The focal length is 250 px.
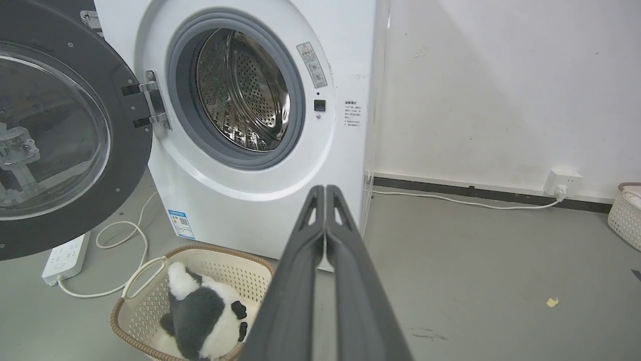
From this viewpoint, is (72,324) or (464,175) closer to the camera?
(72,324)

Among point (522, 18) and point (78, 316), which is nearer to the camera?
point (78, 316)

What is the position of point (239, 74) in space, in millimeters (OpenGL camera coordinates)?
(-258, 334, -797)

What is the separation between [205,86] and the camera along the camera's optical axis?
0.657 metres

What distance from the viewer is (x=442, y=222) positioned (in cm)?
89.9

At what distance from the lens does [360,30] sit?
0.389 meters

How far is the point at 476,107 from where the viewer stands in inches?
34.03

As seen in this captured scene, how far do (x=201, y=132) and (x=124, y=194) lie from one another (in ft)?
0.748

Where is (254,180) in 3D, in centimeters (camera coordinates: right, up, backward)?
(-16.3, -0.6, -62.4)

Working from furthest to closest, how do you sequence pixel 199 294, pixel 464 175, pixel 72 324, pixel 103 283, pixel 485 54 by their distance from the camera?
pixel 464 175, pixel 485 54, pixel 103 283, pixel 72 324, pixel 199 294

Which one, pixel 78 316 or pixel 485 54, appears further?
pixel 485 54

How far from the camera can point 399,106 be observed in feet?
3.079

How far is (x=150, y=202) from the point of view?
1.065 meters

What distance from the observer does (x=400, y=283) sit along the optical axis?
2.249ft

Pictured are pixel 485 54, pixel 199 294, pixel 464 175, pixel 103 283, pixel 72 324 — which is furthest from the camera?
pixel 464 175

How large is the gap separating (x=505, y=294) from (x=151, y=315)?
883mm

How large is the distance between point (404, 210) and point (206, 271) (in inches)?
28.48

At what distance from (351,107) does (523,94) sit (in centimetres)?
73.4

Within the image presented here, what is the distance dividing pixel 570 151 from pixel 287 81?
102.3cm

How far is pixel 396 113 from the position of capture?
3.132 feet

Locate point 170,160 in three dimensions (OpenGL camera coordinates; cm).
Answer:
(-39.8, 4.5, -65.6)

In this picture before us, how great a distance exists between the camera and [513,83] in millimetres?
799

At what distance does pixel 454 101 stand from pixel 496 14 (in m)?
0.275
